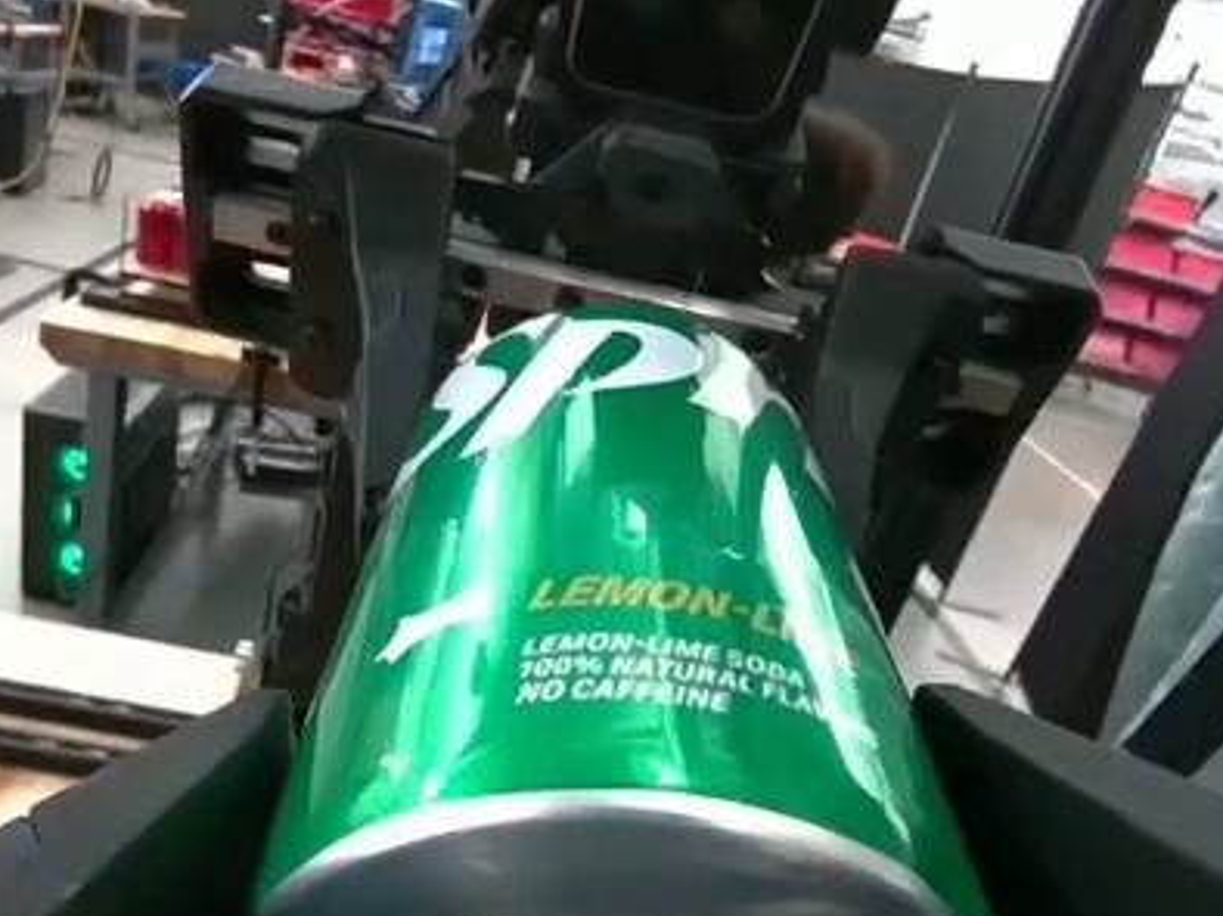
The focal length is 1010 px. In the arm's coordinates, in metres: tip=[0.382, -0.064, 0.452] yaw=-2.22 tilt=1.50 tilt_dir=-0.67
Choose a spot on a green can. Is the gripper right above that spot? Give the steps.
Green can: at (594, 666)
Where the gripper would land: (611, 736)
Error right in the picture ≈ -0.009 m
Error up in the picture ≈ -0.024 m (measured parallel to the ground, though from here the point appears above the landing spot)
Picture right, in the arm's axes = (cos(yaw), sin(yaw)) = (cos(-2.22), sin(-2.22)) = (-0.605, -0.797)
Picture up, in the arm's axes = (-sin(yaw), cos(yaw)) = (0.797, -0.605)
Move = error right × picture right + error up × picture up = -0.009 × (-0.605, -0.797) + (-0.024) × (0.797, -0.605) = (-0.014, 0.022) m
Goal = tip + move = (0.382, -0.064) + (-0.014, 0.022) = (0.368, -0.042) m
Distance to move = √((-0.014)² + 0.022²) = 0.026 m
Lined up (within 0.02 m)? 0.026 ≥ 0.02, so no
